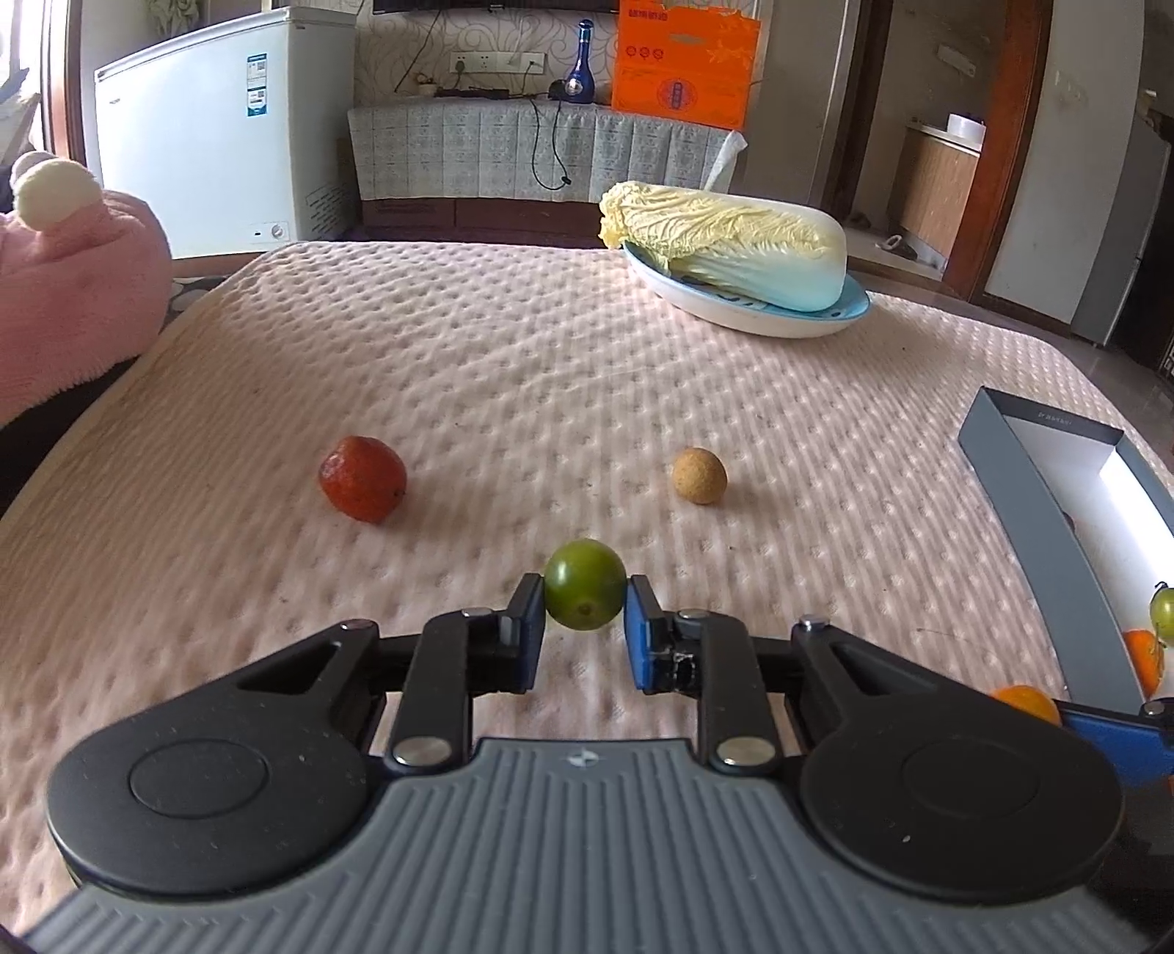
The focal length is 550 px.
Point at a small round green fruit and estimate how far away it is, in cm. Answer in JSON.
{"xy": [585, 593], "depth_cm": 14.2}
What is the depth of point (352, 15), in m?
1.287
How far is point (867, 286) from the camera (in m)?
2.039
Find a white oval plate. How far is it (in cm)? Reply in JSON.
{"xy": [742, 318], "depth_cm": 34.1}
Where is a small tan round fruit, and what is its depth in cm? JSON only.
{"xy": [699, 475], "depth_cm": 22.4}
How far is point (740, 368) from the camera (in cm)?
32.9
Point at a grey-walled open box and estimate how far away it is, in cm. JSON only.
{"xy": [1043, 529], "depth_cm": 20.1}
